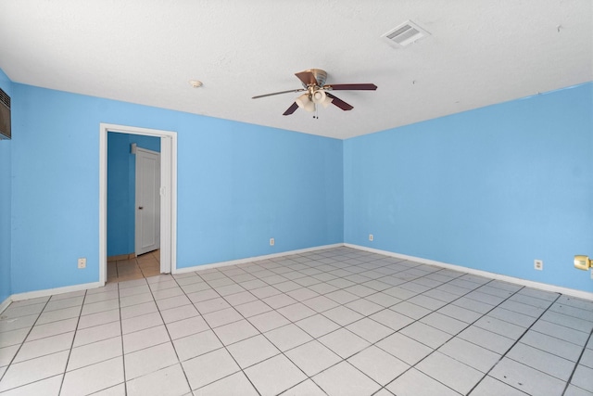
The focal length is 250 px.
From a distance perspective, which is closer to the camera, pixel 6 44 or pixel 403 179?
pixel 6 44

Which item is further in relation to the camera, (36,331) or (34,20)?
(36,331)

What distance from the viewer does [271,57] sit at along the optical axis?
2416 mm

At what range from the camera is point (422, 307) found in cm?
273

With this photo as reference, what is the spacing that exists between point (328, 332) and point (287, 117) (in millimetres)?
3312

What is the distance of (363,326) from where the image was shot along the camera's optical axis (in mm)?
2328

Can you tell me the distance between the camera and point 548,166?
324 cm

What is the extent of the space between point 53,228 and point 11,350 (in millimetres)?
1586

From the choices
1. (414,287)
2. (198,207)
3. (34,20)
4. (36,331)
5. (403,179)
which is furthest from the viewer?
(403,179)

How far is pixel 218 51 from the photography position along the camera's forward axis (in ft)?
7.61

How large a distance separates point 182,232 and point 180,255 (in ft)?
1.19

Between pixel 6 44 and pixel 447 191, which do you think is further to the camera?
pixel 447 191

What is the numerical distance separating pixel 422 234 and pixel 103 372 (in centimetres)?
462

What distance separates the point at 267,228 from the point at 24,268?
3247mm

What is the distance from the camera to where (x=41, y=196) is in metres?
3.03

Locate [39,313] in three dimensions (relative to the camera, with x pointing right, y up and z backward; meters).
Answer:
(-2.65, -1.20, -2.57)

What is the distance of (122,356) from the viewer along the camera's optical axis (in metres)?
1.89

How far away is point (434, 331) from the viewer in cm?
225

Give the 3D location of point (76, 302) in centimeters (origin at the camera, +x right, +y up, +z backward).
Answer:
(-252, -120, -285)

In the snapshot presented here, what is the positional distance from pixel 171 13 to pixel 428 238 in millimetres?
4687

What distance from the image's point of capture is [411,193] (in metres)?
4.70

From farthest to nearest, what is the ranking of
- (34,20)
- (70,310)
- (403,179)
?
1. (403,179)
2. (70,310)
3. (34,20)

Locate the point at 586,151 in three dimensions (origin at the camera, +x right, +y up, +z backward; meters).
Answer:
(3.47, 0.55, -2.98)
